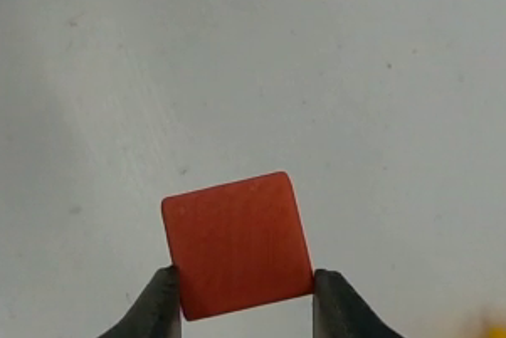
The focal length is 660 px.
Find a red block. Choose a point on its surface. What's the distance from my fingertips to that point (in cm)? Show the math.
Where the fingertips would meet: at (254, 267), depth ≈ 14.9 cm
Red block: at (237, 244), depth ≈ 14.0 cm
Ahead = object depth − fingertip depth = 14.0 − 14.9 = -0.9 cm
Right of the fingertips ≈ -0.3 cm
Down from the fingertips ≈ -0.6 cm
Distance = √(ahead² + right² + down²) = √((-0.9)² + (-0.3)² + (-0.6)²) = 1.1 cm
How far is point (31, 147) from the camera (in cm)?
34.8
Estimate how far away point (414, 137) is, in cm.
42.6
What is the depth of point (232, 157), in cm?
38.8
